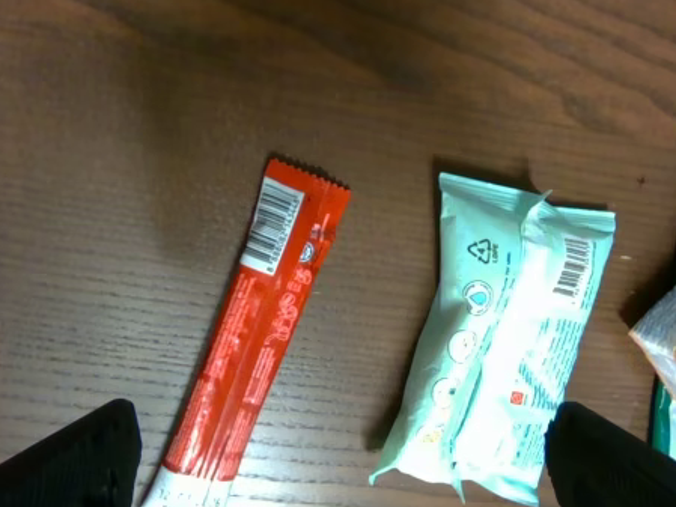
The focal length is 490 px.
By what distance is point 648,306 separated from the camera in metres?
0.23

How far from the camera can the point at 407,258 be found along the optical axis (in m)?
0.20

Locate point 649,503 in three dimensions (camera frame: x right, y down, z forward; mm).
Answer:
(42, 34, 65)

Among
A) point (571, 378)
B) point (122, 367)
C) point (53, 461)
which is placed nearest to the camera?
point (53, 461)

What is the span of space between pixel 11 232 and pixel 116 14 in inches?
3.27

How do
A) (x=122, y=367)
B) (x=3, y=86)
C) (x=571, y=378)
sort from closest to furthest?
(x=3, y=86), (x=122, y=367), (x=571, y=378)

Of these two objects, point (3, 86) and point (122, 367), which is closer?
point (3, 86)

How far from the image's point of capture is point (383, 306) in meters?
0.20

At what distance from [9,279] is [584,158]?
23.2cm

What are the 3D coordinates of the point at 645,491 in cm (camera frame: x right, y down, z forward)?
(4.2, 3.3, 6.6)

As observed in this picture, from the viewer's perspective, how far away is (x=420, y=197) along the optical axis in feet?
0.65

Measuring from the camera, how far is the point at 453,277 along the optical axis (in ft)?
0.60

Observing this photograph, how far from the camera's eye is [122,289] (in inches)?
7.06

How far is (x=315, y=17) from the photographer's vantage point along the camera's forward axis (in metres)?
0.18

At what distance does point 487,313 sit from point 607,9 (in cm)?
13.8

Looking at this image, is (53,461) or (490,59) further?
(490,59)

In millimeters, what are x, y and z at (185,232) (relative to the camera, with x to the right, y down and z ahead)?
(-56, -8, 181)

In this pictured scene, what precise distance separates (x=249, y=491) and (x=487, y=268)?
0.438 feet

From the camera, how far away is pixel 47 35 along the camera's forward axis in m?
0.16

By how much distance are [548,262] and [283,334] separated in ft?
0.35

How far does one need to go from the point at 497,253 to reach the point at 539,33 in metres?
0.09

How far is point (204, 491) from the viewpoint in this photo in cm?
19.0

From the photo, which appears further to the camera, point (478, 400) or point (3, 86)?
point (478, 400)
